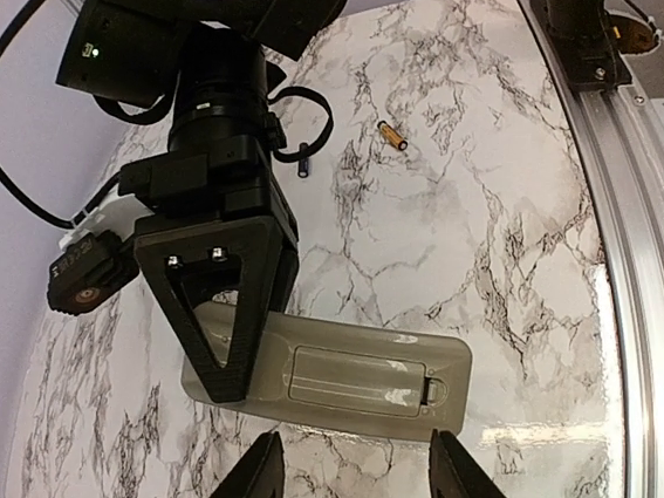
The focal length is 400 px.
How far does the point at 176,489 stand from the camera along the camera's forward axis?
280 mm

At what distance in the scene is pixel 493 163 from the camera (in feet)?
1.018

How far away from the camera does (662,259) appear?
21.2 centimetres

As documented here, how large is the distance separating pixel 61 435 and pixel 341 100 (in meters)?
0.526

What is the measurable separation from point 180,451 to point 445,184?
324mm

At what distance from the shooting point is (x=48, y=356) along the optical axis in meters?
0.447

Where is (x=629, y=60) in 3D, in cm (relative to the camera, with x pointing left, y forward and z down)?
(-30.6, 29.6, -19.7)

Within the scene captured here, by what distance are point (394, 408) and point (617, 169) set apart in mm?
264

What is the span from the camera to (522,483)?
0.627 ft

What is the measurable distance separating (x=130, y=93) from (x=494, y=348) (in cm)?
26.7

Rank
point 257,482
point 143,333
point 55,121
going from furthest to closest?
point 55,121, point 143,333, point 257,482

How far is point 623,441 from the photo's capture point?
17.5cm

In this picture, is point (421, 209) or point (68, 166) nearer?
point (421, 209)

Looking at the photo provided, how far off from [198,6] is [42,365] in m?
0.531

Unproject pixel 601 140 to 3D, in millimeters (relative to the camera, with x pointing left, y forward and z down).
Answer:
(-230, 276, -94)

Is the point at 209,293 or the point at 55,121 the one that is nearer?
the point at 209,293

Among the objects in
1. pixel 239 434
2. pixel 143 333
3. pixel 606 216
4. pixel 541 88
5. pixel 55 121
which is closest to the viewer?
pixel 606 216

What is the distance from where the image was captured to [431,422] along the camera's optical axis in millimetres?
153

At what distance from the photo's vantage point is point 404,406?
155 mm

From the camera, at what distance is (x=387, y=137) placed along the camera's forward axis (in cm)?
36.9

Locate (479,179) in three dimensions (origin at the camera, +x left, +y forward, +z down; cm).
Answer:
(-12.2, 30.8, -5.7)

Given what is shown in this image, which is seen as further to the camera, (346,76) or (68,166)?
(68,166)

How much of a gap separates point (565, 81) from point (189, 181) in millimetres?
361
